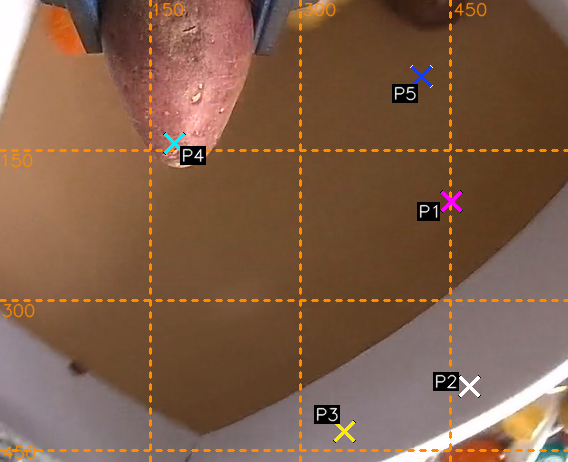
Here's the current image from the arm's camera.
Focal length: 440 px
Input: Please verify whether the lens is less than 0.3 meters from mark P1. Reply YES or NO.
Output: YES
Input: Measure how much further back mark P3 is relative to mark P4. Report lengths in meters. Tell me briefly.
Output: Mark P3 sits 0.149 meters further back.
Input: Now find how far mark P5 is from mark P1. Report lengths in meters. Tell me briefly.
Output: Looks like 0.070 meters.
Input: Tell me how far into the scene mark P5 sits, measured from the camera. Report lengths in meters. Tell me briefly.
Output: 0.187 meters or so.
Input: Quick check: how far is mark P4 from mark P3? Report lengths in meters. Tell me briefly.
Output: The distance is about 0.222 meters.
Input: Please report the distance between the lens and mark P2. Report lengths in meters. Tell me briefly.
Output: Roughly 0.198 meters from the viewpoint.
